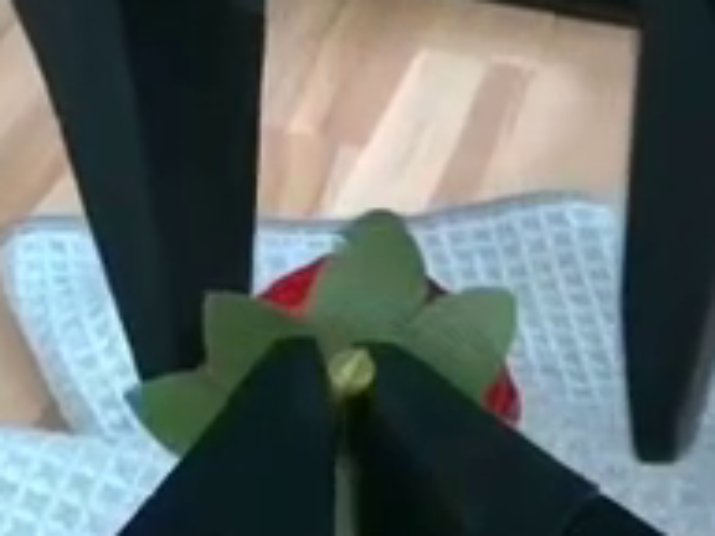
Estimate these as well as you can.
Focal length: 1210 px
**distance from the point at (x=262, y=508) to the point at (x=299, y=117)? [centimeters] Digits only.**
34.9

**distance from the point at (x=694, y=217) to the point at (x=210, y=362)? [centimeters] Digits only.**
4.8

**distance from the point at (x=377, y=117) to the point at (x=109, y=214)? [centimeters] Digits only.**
29.4

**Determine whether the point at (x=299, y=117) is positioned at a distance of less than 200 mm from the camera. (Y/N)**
N

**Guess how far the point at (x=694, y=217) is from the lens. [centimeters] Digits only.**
10.9

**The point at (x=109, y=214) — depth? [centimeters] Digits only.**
13.0

